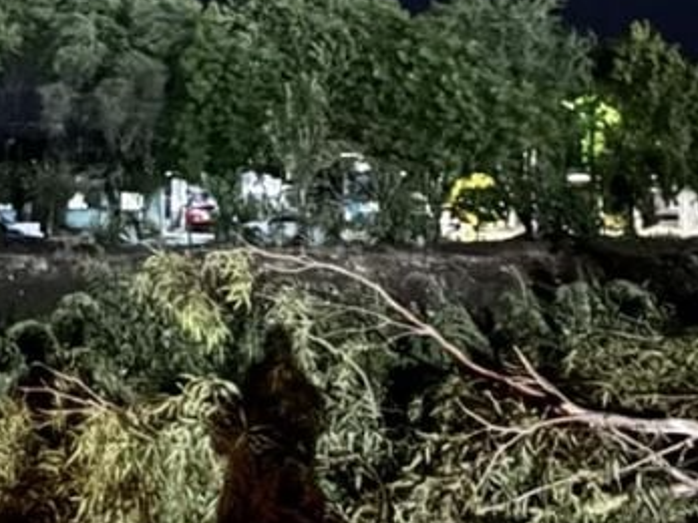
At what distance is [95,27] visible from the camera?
22237mm

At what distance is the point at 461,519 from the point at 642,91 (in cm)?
2039

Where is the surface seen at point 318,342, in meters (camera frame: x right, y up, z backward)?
(-0.14, -0.37, -6.42)

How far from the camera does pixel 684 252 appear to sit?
15.2 metres

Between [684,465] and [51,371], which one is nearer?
[684,465]

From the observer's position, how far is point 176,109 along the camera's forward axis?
2155 cm

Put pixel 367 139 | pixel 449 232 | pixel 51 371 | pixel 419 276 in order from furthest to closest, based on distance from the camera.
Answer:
pixel 449 232
pixel 367 139
pixel 419 276
pixel 51 371

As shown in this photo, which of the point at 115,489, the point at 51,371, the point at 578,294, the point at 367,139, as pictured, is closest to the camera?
the point at 115,489

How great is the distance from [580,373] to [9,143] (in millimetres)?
22057

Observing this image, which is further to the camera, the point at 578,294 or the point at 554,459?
the point at 578,294

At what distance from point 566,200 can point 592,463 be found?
14.7 meters

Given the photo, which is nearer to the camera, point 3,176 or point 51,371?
point 51,371

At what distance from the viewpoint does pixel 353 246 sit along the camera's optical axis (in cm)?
1485

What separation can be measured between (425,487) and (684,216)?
28550mm

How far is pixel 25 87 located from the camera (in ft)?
79.4

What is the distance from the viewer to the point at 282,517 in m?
5.62

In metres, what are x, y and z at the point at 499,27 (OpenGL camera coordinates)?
(2.45, 3.80, -22.57)

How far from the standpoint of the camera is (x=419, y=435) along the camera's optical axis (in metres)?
5.87

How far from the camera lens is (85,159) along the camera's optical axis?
23.5 m

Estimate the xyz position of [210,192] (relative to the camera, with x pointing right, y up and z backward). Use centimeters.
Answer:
(-210, 105, -2104)

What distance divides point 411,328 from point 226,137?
14.2 meters

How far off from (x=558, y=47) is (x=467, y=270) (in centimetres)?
1119

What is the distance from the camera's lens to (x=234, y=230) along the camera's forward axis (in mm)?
15733
